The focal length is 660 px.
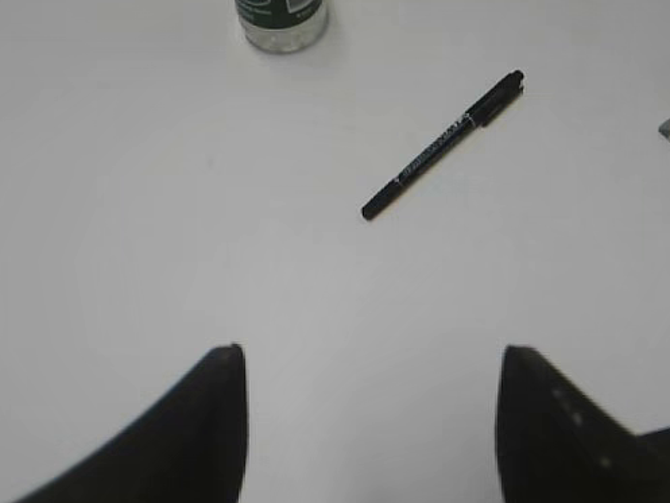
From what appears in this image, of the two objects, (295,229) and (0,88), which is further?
(0,88)

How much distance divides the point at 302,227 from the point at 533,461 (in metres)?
0.287

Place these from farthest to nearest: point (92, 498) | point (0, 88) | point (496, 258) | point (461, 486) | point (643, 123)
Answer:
point (0, 88)
point (643, 123)
point (496, 258)
point (461, 486)
point (92, 498)

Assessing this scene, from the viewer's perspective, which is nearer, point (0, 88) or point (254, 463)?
point (254, 463)

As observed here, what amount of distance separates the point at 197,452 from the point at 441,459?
0.248 m

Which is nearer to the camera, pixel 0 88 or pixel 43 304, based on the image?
pixel 43 304

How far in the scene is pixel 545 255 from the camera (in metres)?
0.361

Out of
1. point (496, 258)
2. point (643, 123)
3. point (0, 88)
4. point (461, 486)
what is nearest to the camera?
point (461, 486)

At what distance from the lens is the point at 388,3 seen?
1.468ft

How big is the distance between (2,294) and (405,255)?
22.1 centimetres

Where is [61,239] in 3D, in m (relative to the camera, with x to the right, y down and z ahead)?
(-0.156, -0.007, 0.385)

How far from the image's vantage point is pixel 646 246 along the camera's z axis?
35.9 centimetres

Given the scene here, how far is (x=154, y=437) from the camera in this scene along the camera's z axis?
3.47 inches

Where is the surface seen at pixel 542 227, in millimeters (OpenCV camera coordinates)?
(116, -14, 368)

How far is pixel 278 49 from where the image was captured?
1.404ft

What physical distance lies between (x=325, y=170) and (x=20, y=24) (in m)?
0.245

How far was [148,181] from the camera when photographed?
1.307 feet

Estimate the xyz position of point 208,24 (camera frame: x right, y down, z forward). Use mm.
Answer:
(-86, -155, 449)

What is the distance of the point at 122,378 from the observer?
34.8cm

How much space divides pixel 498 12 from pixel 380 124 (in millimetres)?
121

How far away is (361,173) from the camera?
0.391m

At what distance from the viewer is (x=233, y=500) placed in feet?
0.377

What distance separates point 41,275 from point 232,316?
11.1 cm
